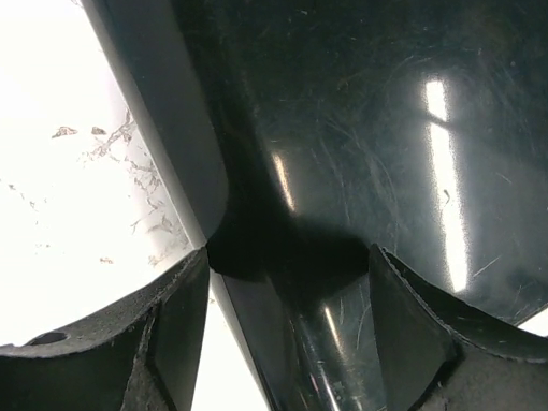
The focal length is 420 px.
**Question:** Let me know the depth of point (57, 138). (Unit: centimetres)
**Answer:** 27.8 centimeters

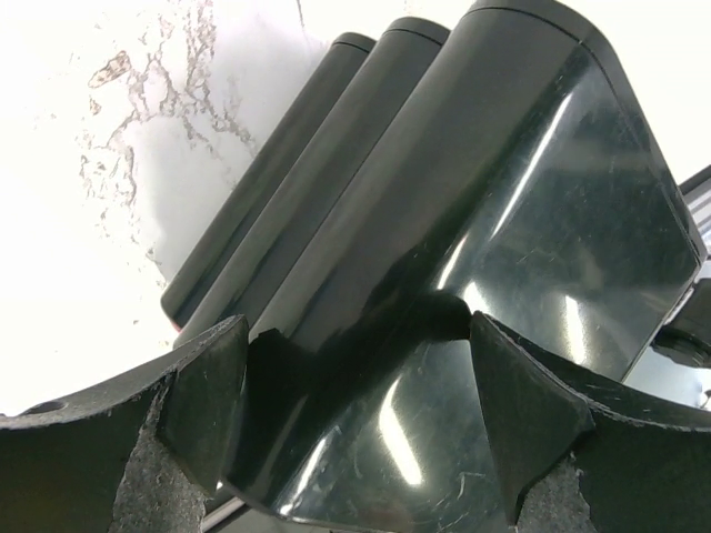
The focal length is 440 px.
**Question:** Let me know the depth of point (26, 142). (Unit: centimetres)
**Answer:** 22.2 centimeters

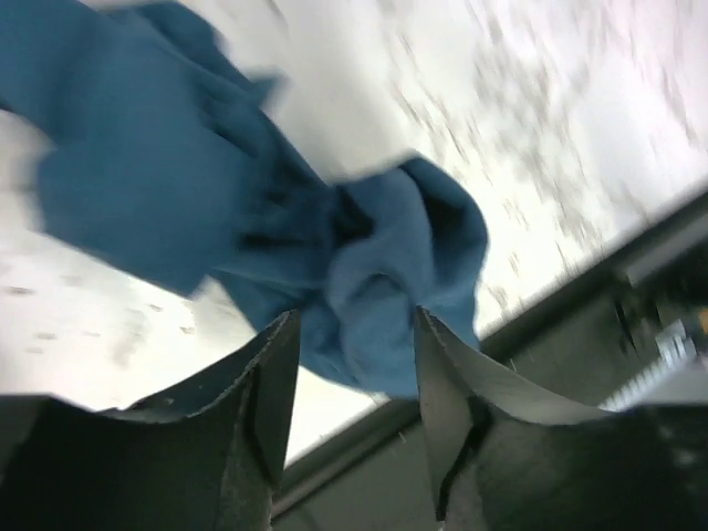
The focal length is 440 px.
**Question:** Let me know the depth of point (658, 382). (Unit: centimetres)
**Answer:** 46.4 centimeters

